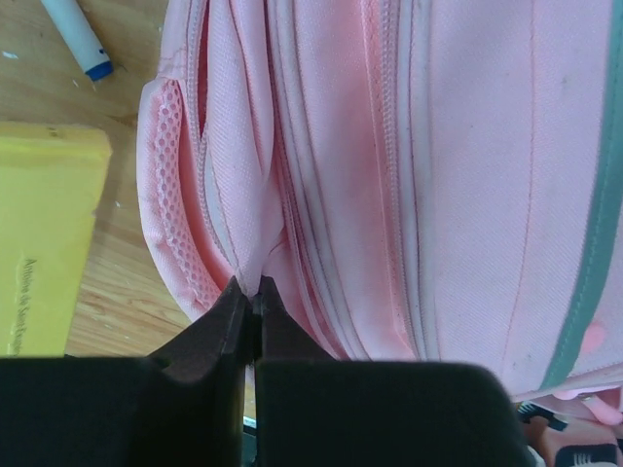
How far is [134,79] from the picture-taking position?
8.77 inches

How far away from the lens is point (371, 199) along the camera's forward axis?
0.143 metres

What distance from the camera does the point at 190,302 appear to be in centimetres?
15.5

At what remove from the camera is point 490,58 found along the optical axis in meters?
0.119

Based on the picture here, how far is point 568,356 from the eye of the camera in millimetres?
168

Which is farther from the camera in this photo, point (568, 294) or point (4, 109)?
point (4, 109)

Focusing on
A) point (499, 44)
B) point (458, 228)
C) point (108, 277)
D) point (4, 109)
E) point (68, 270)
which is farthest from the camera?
point (108, 277)

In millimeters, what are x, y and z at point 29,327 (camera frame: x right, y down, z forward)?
(-123, 41, 170)

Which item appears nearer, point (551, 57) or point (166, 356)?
point (166, 356)

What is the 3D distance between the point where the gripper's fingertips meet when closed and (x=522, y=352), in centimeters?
10.4

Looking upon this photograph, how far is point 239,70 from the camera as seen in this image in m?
0.113

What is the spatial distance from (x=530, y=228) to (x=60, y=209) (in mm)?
162

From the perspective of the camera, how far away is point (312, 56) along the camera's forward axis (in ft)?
0.399

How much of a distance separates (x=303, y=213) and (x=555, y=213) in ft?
0.258

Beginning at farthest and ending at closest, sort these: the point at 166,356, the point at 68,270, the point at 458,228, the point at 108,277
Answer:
1. the point at 108,277
2. the point at 68,270
3. the point at 458,228
4. the point at 166,356

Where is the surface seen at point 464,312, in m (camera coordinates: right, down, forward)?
(0.055, 0.028, 0.156)

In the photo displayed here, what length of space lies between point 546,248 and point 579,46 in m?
0.061

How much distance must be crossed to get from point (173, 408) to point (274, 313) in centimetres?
6.2

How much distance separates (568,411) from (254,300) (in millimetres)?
278

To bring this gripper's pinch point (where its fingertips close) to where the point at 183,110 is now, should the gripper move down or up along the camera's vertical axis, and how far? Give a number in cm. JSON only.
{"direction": "up", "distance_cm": 5.9}

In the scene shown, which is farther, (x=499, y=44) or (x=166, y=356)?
(x=499, y=44)

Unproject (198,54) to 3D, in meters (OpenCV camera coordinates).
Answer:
(-0.032, -0.051, 0.116)

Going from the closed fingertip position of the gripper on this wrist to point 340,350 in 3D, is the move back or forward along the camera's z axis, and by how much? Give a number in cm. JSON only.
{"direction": "forward", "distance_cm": 2.1}

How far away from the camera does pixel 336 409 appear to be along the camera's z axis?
1.24 inches

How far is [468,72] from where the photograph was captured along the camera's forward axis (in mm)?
121

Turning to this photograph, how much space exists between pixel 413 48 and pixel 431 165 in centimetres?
3.5

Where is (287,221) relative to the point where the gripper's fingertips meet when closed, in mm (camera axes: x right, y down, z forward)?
(12, -23, 1)
